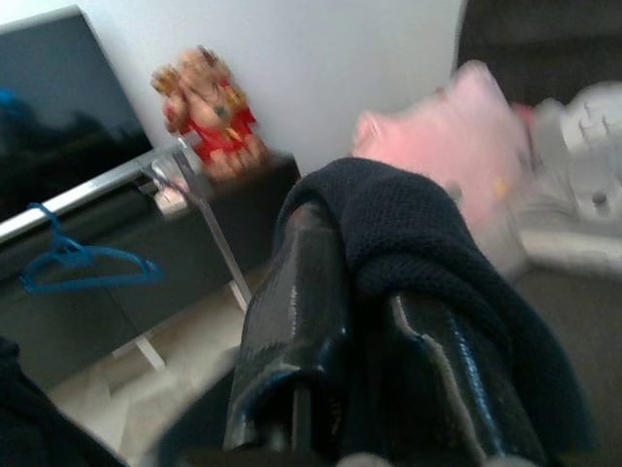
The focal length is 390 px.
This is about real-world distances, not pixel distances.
how far the spot at pixel x=473, y=89 from the spot at pixel x=566, y=176 Answer: roughly 11.5 in
At what distance from the camera does the spot at pixel x=301, y=202 appear? Answer: roughly 4.2 in
Which is farther away in this picture, the spot at pixel x=386, y=287 or the spot at pixel x=473, y=89? Answer: the spot at pixel x=473, y=89
Which one is farther, camera-wise: the spot at pixel x=186, y=112 or the spot at pixel x=606, y=59? Answer: the spot at pixel x=186, y=112
Work out how far the spot at pixel x=585, y=58 is from the camera's viewpoint. Answer: roughly 33.9 in
Tell me the distance between the spot at pixel x=606, y=59 and the spot at pixel x=301, y=202. Answer: roughly 40.0 in
